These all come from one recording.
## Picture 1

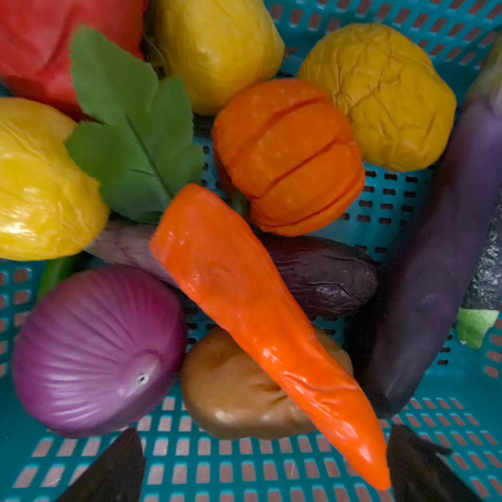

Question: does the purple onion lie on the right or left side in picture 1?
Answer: Left

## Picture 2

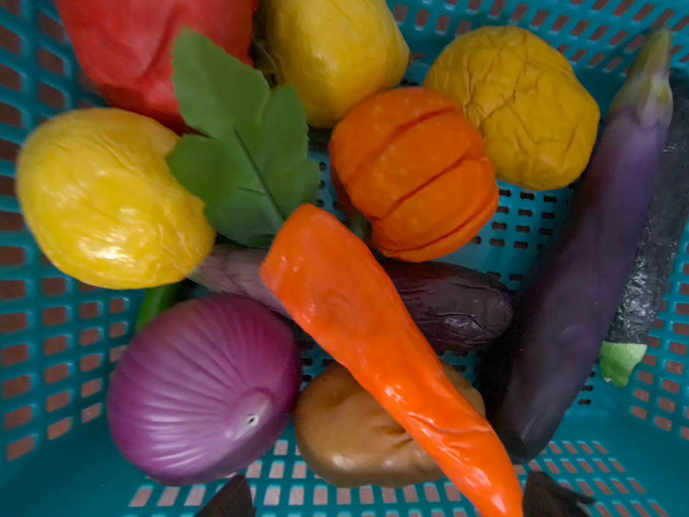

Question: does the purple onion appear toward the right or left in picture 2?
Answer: Left

